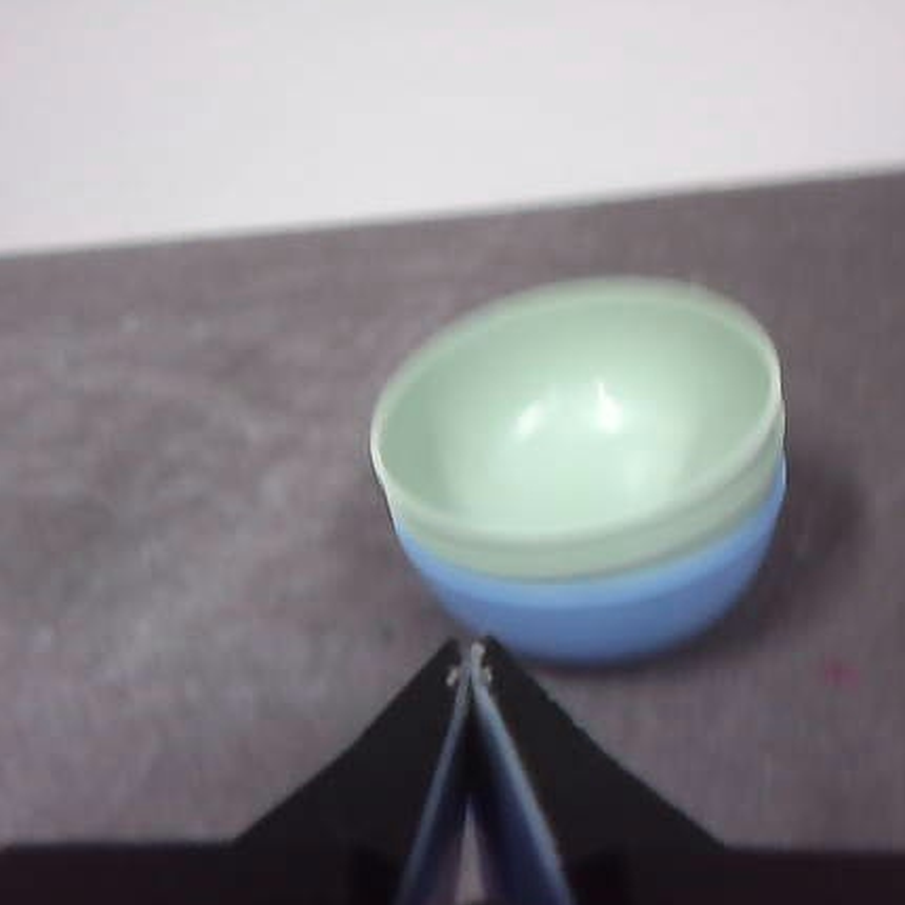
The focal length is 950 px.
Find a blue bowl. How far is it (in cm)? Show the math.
Position in the image: (630, 615)
Edges: (443, 603), (767, 550)
Size in the image = √((767 − 443)² + (603 − 550)²) = 328 px
Actual size ≈ 10.6 cm
Depth = focal length × actual size / size in the image = 950 × 10.6 / 328 = 30.7 cm
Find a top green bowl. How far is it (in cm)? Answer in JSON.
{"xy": [588, 430], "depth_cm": 38.5}
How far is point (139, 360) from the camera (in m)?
0.650
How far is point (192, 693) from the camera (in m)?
0.357
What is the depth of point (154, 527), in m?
0.465
